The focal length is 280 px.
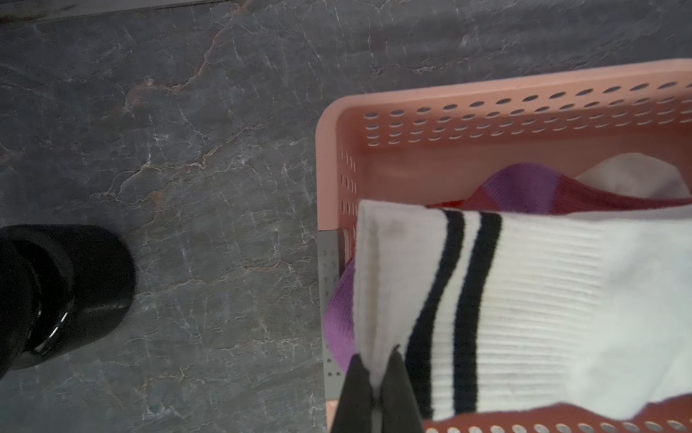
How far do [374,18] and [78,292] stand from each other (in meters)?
0.292

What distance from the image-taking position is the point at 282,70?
24.5cm

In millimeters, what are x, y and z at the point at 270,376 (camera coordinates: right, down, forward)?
(-60, 120, 238)

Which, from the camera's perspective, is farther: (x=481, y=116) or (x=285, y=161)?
(x=285, y=161)

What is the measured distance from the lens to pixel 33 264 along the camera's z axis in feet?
0.669

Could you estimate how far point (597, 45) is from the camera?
0.211 m

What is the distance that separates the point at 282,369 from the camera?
0.237 m

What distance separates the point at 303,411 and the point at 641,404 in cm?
21.2

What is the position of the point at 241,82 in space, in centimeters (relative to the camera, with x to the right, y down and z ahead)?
(-8.8, -10.8, 24.9)

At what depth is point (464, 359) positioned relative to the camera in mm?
99

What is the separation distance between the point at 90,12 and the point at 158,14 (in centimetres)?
6.6

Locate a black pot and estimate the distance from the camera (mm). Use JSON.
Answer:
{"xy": [45, 293], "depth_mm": 199}

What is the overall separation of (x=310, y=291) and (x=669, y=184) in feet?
0.815

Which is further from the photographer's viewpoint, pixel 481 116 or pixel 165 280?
pixel 165 280

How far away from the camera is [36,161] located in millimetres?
271

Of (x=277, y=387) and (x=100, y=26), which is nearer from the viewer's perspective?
(x=277, y=387)

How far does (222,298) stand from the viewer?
0.805ft

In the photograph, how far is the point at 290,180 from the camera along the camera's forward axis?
9.48 inches
